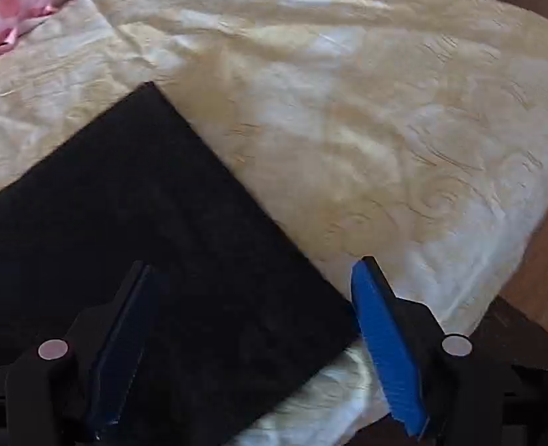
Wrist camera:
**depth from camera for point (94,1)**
32.5 centimetres

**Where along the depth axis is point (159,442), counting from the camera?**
12.6 centimetres

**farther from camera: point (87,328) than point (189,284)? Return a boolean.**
false

